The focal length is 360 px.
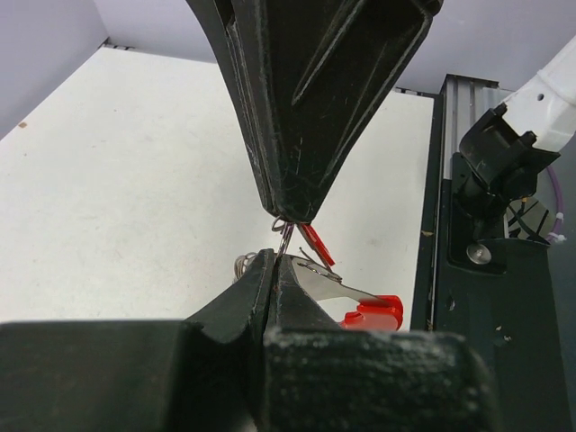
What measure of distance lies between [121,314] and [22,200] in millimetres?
261

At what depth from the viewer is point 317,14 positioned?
93mm

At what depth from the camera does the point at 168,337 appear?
0.033 m

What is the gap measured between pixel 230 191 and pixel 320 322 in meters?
0.461

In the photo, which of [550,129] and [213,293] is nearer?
[550,129]

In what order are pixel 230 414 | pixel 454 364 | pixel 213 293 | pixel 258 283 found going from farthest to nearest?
pixel 213 293, pixel 258 283, pixel 230 414, pixel 454 364

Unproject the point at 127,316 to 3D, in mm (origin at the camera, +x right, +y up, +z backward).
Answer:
(-190, -115, -420)

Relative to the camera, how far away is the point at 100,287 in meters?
0.442

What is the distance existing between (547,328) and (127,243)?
0.530 m

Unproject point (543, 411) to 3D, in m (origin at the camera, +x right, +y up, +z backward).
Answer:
(0.260, -0.194, -0.355)

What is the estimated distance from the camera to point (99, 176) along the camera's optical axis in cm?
54.6

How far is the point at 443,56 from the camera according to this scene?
2.087 feet

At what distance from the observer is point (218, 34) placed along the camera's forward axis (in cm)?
11.2

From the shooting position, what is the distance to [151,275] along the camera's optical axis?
1.476 ft

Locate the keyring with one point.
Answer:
(286, 236)

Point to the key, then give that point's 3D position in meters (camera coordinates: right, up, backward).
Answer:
(331, 285), at (0.020, -0.028, -0.152)

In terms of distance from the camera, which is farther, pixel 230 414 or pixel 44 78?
pixel 44 78

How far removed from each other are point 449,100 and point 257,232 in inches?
17.09

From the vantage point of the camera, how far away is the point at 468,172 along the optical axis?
524 mm
